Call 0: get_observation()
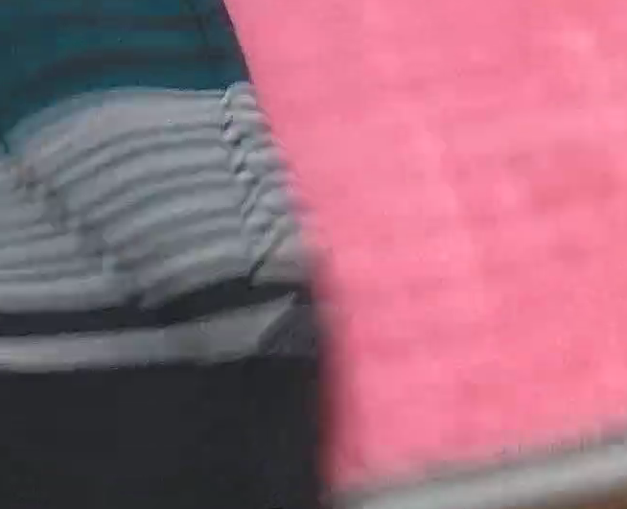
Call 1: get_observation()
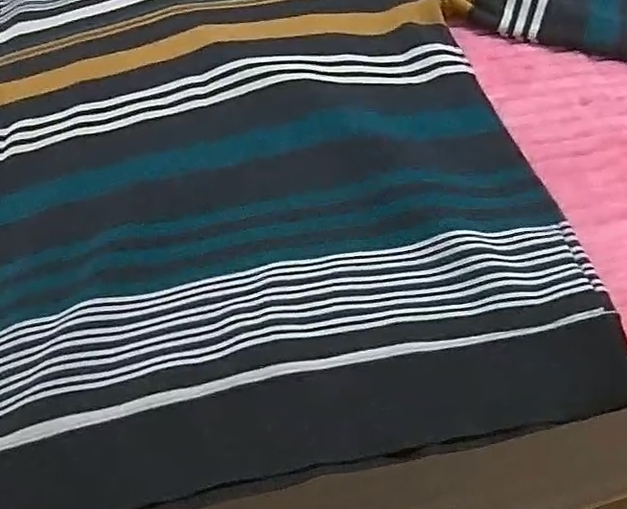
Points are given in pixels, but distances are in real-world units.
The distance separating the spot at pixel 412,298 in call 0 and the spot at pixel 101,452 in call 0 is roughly 10.3 cm.
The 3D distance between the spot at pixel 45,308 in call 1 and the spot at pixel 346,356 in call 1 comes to 20.1 cm.
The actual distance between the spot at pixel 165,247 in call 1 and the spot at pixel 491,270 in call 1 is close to 21.5 cm.
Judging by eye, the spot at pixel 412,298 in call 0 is 21.0 cm from the camera.
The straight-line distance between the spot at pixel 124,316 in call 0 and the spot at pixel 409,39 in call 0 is 13.2 cm.
